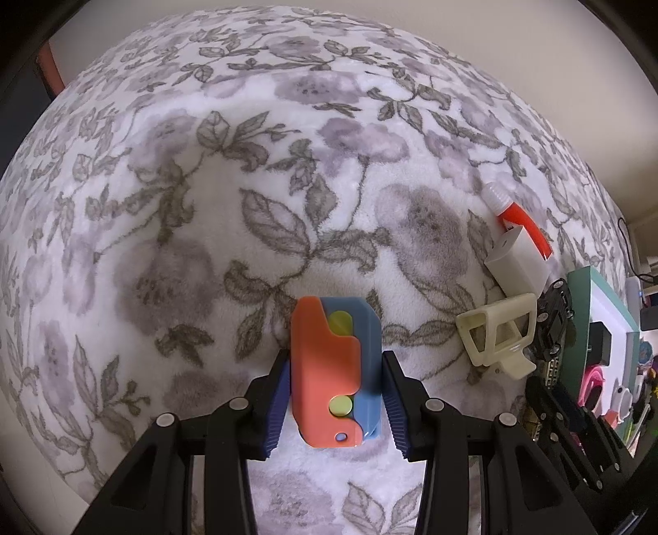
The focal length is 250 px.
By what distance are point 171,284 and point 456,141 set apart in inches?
9.45

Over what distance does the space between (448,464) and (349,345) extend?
0.211 ft

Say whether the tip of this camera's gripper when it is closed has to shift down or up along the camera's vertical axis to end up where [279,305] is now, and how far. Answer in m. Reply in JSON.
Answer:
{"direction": "up", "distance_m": 0.027}

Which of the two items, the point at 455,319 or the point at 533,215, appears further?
the point at 533,215

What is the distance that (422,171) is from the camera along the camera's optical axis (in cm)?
16.0

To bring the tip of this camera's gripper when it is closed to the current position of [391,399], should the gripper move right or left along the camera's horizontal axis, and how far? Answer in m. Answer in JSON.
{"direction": "right", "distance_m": 0.023}

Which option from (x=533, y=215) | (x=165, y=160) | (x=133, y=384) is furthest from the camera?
(x=533, y=215)

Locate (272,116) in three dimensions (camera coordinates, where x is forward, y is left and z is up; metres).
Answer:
(0.151, 0.045, 0.128)

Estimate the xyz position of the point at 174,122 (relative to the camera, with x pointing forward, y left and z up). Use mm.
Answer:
(139, 127, 134)

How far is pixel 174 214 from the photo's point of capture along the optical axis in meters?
0.127

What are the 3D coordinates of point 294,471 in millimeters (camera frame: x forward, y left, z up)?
(111, 21, -99)

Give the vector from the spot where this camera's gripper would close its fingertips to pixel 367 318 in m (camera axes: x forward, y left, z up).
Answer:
(-0.021, -0.015, 0.022)

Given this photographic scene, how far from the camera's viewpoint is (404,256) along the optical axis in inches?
5.68

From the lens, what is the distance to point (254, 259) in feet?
0.427

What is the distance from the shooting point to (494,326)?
115 mm

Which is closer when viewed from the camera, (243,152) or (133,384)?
(133,384)

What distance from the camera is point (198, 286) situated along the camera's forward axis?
0.402ft

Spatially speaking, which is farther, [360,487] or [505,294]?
[505,294]

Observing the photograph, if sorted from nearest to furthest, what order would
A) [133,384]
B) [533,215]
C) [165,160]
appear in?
[133,384] < [165,160] < [533,215]

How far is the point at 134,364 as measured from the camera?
0.107 meters

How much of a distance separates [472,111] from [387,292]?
23.0 cm

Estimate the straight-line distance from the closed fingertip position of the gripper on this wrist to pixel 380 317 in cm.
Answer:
3.2

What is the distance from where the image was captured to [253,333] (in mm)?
123

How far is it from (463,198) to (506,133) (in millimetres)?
146

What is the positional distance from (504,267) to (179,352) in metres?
0.199

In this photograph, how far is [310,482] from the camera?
0.362 ft

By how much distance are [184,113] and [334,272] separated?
0.181 m
